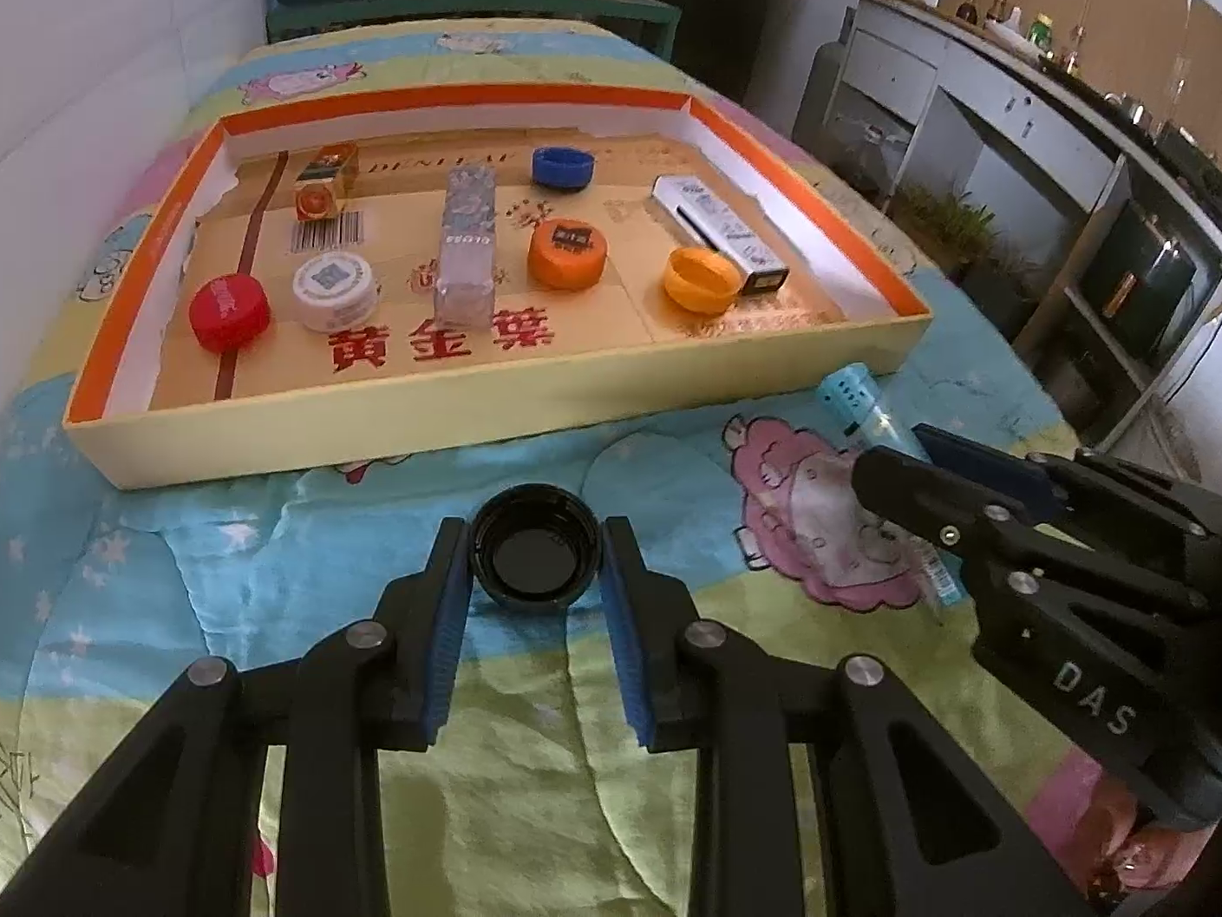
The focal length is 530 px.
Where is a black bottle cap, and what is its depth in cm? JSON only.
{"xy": [536, 542], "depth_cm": 11.9}
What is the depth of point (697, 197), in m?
0.232
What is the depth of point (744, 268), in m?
0.203
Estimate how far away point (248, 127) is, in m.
0.247
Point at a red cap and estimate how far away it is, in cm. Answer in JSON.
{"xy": [228, 311], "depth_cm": 15.7}
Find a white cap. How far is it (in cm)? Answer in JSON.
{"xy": [334, 288], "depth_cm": 16.8}
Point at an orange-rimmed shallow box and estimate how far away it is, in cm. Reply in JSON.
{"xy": [681, 358], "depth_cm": 14.3}
